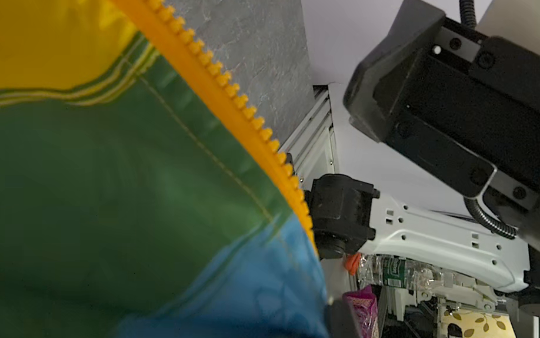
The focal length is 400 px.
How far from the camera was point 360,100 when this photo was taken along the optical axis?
0.486ft

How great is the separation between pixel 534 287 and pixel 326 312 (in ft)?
1.52

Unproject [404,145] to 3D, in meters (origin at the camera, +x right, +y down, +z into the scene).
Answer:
(0.061, -0.010, 0.172)

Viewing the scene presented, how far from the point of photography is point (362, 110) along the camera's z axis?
15.1cm

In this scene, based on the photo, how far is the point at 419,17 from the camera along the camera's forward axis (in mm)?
154

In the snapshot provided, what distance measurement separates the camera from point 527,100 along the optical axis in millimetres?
142

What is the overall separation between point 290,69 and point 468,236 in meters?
0.34

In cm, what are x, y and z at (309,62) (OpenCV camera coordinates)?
(7.2, -18.0, 68.5)

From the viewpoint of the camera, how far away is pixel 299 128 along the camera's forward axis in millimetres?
654

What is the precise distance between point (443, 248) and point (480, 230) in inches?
1.99

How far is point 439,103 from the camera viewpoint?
16.5cm

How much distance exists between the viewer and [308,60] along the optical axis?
2.224ft

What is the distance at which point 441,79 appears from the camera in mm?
163

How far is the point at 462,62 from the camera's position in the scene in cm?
15.9

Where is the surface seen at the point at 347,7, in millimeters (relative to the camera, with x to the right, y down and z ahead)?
(137, -265, 651)

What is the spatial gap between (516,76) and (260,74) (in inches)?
16.19
